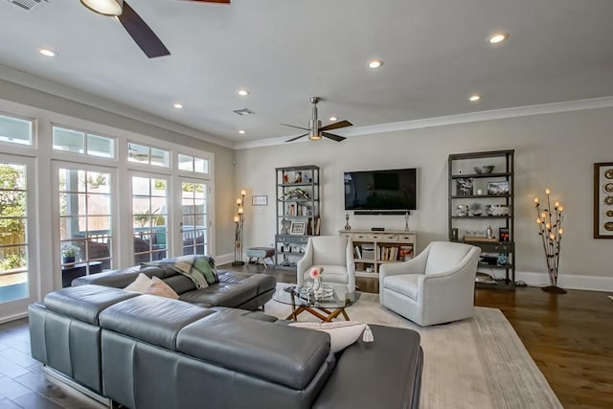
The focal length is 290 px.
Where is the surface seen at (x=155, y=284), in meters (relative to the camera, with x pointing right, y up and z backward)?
(-1.41, -0.74, -2.70)

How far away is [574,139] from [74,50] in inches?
268

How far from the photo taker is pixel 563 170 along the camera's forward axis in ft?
15.1

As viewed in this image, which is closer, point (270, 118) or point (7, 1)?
point (7, 1)

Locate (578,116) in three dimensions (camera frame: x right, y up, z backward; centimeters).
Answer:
(425, 138, -452)

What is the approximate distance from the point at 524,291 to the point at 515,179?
1.82 meters

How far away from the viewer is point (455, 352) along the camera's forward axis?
2584 mm

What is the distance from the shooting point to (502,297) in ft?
13.6

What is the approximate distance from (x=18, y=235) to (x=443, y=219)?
6.21 metres

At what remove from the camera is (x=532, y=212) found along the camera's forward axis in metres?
4.76

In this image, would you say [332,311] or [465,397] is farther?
[332,311]

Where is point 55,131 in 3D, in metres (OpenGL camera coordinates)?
(-3.35, 0.97, -3.85)

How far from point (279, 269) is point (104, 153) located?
3.70m

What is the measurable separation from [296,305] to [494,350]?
1.85 metres

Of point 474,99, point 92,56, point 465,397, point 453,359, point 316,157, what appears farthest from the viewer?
point 316,157

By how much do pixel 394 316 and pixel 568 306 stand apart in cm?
239

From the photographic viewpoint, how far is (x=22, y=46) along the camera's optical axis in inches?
112

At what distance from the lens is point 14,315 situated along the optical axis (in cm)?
343

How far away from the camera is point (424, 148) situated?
17.7ft

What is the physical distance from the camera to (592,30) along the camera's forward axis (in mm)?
2604

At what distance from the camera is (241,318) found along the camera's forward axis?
4.77 ft

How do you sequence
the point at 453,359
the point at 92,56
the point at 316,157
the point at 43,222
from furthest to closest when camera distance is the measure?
the point at 316,157, the point at 43,222, the point at 92,56, the point at 453,359

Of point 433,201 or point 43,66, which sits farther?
point 433,201
